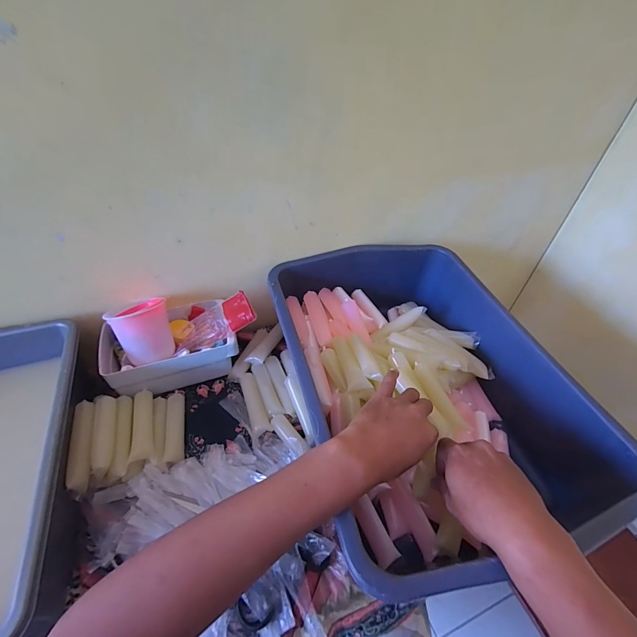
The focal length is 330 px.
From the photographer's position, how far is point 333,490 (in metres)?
0.29

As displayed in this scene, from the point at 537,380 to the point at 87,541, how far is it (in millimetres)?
627

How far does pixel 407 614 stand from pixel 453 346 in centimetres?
37.5

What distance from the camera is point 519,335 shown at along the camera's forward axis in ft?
1.64

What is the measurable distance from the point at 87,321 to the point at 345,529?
1.512ft

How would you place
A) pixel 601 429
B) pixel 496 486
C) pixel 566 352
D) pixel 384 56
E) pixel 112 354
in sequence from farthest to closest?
pixel 566 352, pixel 112 354, pixel 384 56, pixel 601 429, pixel 496 486

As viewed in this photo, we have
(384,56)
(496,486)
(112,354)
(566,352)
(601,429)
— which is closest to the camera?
(496,486)

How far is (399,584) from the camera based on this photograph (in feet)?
0.92

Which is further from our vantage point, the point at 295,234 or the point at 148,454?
the point at 295,234

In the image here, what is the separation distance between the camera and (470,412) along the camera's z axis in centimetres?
48.5

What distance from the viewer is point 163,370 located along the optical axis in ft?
1.69

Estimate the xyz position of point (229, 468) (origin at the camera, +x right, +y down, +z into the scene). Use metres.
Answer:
(-0.121, 0.204, 0.450)

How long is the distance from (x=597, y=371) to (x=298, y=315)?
0.84 m

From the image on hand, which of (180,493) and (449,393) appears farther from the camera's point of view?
(449,393)

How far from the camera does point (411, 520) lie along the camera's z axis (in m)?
0.42

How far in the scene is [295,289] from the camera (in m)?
0.61

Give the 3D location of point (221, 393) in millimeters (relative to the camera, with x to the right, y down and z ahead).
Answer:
(-163, 126, 555)

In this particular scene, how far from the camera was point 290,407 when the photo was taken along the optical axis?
0.52 metres

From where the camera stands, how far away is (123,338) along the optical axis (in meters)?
0.48

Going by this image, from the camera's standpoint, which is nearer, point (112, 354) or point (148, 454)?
point (148, 454)

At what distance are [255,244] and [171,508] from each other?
391 mm

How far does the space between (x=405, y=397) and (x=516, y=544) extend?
0.542ft

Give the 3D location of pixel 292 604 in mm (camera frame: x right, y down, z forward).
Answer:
(-29, 317, 367)
